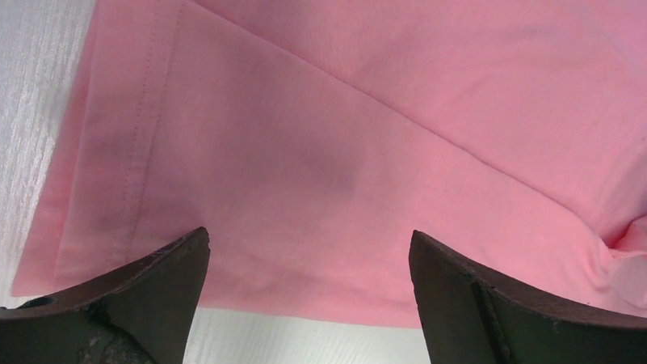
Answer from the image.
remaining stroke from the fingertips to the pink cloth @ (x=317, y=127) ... 5 cm
